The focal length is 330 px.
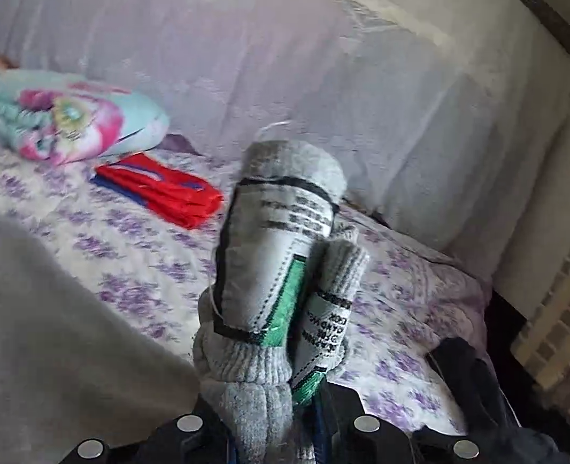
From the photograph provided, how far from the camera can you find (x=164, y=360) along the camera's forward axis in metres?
0.23

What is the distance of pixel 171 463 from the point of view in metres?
0.06

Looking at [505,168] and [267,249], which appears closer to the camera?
[267,249]

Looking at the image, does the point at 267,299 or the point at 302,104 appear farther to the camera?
the point at 302,104

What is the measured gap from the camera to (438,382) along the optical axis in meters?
0.47

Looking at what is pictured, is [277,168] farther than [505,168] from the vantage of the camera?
No

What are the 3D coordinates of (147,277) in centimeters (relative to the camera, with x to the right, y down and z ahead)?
(-15.4, 4.8, 34.4)

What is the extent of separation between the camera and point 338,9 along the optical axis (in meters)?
0.74

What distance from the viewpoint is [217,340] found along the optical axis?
88 millimetres

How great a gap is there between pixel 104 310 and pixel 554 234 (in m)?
1.06

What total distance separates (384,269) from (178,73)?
72.0cm

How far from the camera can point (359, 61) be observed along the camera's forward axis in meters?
0.76

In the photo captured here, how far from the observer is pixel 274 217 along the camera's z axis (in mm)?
88

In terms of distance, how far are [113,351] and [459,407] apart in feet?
1.64

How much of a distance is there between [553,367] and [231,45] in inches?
42.05

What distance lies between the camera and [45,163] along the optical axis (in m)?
0.42

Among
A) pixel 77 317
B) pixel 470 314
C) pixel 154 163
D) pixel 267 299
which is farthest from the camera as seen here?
pixel 470 314

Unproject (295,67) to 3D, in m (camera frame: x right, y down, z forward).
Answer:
(0.028, -0.425, 0.773)

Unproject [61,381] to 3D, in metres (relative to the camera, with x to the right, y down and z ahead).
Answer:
(-0.143, 0.089, 0.157)

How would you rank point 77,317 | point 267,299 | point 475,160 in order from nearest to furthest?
point 267,299 < point 77,317 < point 475,160

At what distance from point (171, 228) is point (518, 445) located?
594 mm

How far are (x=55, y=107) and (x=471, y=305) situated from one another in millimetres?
994

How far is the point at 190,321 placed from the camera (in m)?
0.31
